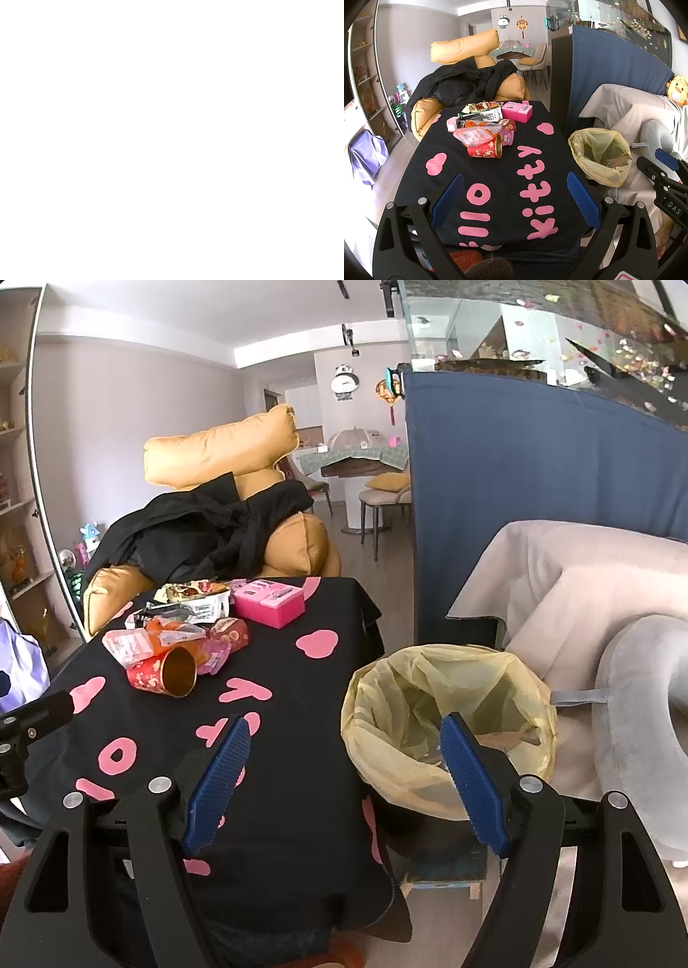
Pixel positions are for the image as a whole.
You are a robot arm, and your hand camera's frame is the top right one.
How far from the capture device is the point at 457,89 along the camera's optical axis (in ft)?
2.21

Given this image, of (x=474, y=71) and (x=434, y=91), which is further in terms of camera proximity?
(x=474, y=71)

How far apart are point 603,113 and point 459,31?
4.84 metres

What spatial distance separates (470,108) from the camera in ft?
1.56

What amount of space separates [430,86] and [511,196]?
73.4 cm

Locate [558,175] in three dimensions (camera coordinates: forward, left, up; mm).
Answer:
(315, -111, -98)

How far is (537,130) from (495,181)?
24.3 cm

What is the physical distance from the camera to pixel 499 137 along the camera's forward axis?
36.4cm

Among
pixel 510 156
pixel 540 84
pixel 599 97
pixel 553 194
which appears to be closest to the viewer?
pixel 553 194

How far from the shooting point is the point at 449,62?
3.079 feet

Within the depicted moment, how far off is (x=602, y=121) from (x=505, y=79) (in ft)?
1.85

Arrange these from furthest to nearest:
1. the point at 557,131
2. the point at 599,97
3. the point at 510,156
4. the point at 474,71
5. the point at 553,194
the point at 474,71 > the point at 599,97 > the point at 557,131 > the point at 510,156 > the point at 553,194

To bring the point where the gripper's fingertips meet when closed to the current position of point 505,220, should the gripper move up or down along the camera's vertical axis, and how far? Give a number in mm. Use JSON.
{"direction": "down", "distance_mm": 131}

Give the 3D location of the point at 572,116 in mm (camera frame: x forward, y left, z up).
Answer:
(645, -309, 109)

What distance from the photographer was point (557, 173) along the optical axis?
0.32 metres

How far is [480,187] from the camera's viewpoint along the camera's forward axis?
293mm

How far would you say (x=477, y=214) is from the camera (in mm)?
237

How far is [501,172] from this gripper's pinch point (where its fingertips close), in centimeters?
20.9

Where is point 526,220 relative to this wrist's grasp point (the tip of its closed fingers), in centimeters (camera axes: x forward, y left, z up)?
(9.8, -2.5, -13.1)

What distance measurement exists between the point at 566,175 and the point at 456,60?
3.873 ft

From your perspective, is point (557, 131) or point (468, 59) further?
point (468, 59)

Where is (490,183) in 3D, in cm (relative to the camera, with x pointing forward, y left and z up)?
(30.3, 6.0, -11.0)

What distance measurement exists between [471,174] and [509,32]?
14.983 feet

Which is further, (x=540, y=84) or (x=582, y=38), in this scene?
(x=540, y=84)

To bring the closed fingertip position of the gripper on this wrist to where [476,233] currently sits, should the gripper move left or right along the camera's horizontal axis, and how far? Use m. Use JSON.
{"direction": "left", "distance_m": 0.075}

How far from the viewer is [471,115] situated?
0.45 metres

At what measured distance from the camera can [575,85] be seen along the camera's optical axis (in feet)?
1.77
